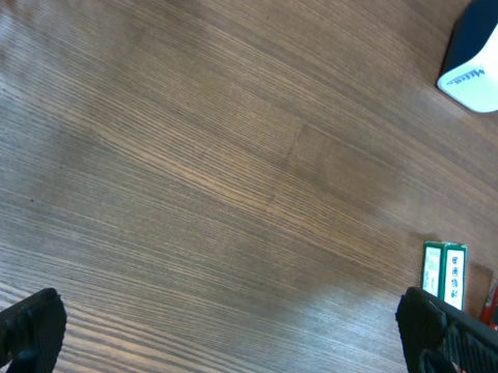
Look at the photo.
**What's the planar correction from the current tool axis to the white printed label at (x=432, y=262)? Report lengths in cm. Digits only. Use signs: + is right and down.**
21.2, 15.8

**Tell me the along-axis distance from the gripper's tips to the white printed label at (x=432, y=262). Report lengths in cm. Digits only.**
21.6

